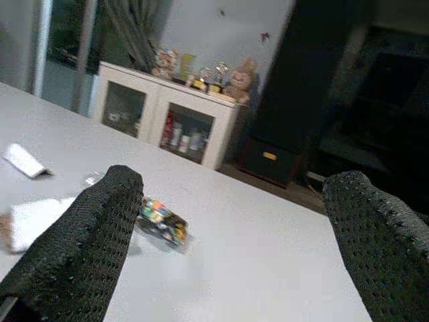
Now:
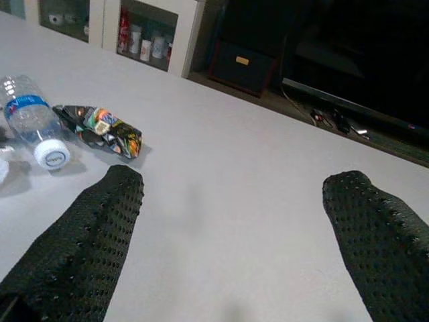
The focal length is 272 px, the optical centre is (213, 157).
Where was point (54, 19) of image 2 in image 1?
[113, 117]
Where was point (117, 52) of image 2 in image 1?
[159, 145]
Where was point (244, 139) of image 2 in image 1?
[272, 231]
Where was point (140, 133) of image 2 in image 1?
[186, 223]
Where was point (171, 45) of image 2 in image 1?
[206, 140]
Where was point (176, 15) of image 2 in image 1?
[213, 117]
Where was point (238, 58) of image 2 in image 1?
[265, 154]
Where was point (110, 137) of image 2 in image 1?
[163, 225]
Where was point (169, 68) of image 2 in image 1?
[203, 160]
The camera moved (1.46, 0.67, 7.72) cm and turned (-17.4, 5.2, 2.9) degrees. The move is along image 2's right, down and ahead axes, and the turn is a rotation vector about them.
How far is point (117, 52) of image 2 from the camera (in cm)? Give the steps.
Match in image 1: (159, 145)
Lens distortion: small
Corrected for the turn = (159, 145) rotated by (17.4, -5.2, -2.9) degrees = (126, 61)
Parallax in x = 126 − 117 = 9 px, too small to triangulate
Depth by eye ≈ 112.5 cm
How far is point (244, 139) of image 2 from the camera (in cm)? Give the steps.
Match in image 1: (272, 231)
Lens distortion: small
Corrected for the turn = (272, 231) rotated by (17.4, -5.2, -2.9) degrees = (246, 144)
Parallax in y = 144 − 139 = 5 px, too small to triangulate
Depth by eye ≈ 48.3 cm
